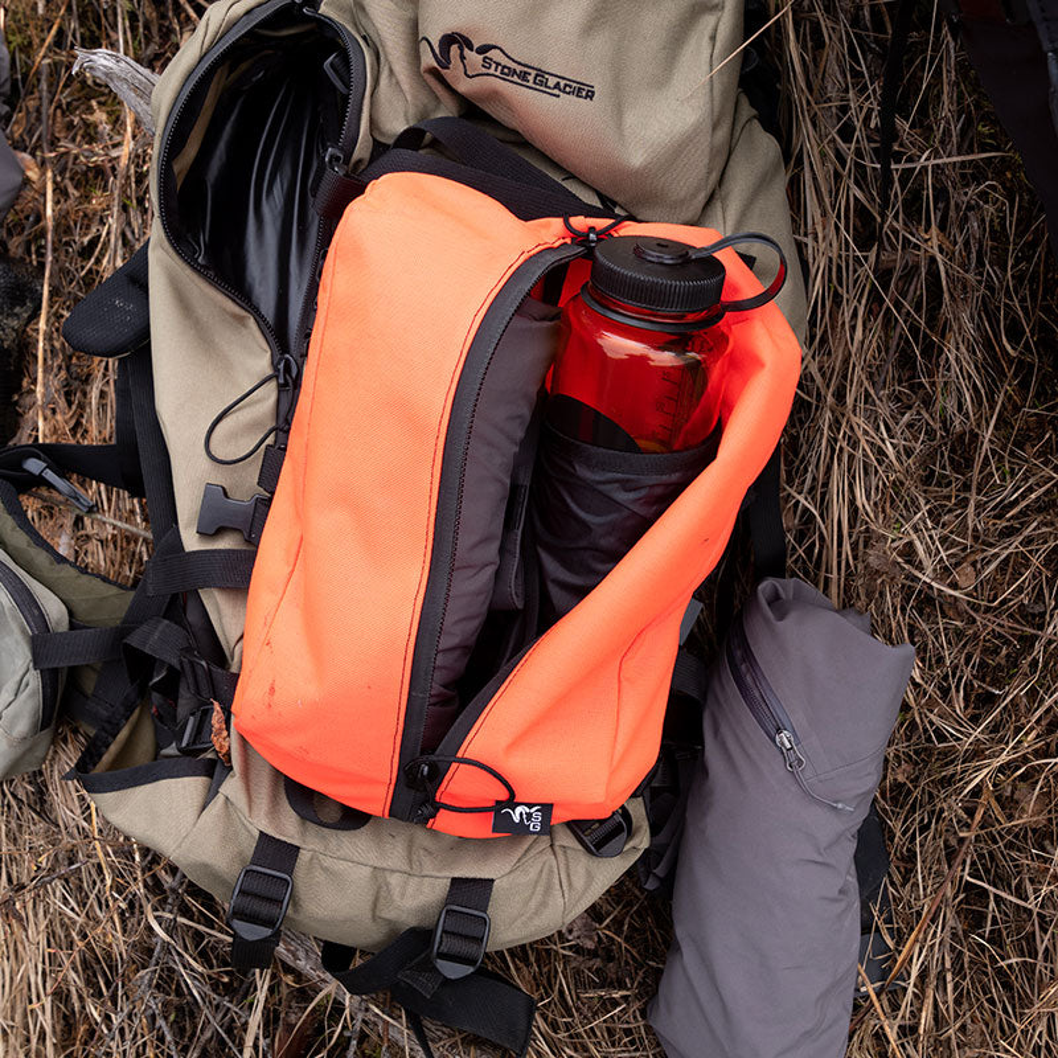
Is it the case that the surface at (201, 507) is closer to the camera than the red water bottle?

No.

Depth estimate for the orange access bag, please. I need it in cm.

~70.1 cm.

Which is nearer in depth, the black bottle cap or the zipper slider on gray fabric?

The black bottle cap.

